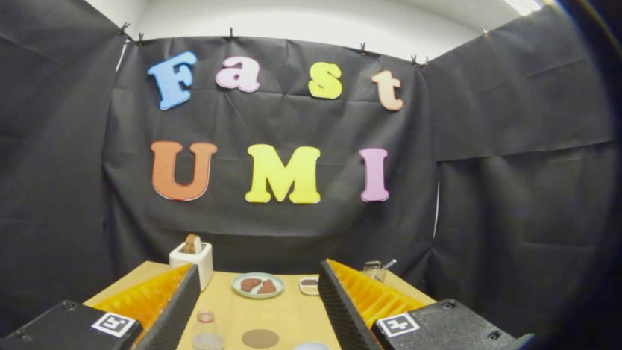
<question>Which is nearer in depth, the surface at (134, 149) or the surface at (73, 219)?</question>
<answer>surface at (73, 219)</answer>
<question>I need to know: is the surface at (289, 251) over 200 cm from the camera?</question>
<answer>no</answer>
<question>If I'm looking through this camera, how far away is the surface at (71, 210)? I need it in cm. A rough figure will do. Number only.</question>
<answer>63</answer>
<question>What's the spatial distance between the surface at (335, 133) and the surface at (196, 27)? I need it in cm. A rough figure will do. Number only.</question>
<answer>114</answer>
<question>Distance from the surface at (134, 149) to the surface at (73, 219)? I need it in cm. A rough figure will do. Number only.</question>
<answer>48</answer>
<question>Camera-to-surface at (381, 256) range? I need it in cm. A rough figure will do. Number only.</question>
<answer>118</answer>
